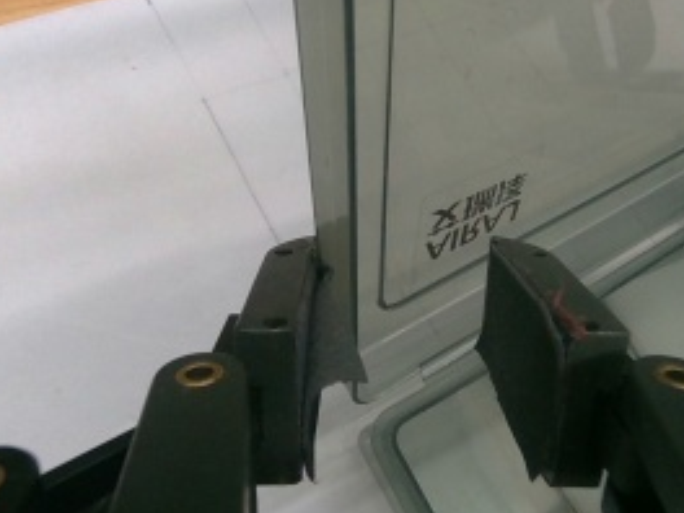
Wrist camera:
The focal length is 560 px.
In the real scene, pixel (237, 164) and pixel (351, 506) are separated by 0.109 meters, point to point.
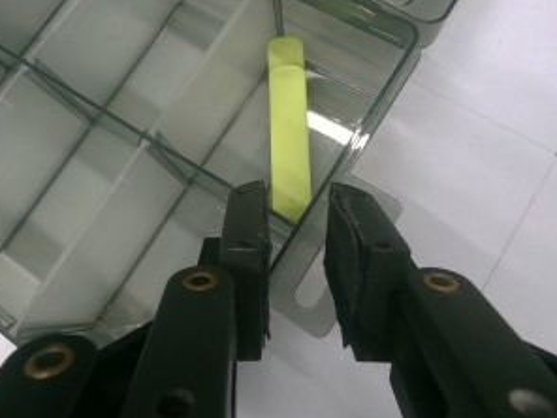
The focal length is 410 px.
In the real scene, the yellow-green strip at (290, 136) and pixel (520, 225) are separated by 0.082 meters, point to point.
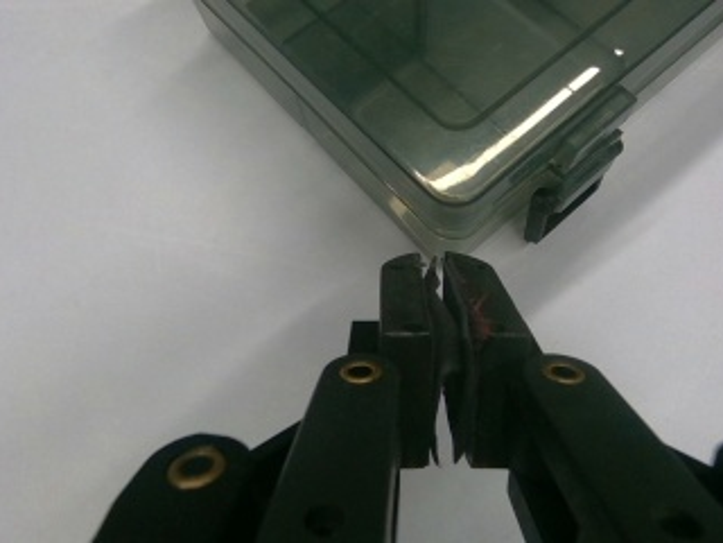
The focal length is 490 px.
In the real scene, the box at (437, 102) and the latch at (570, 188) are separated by 0.041 meters, point to point.
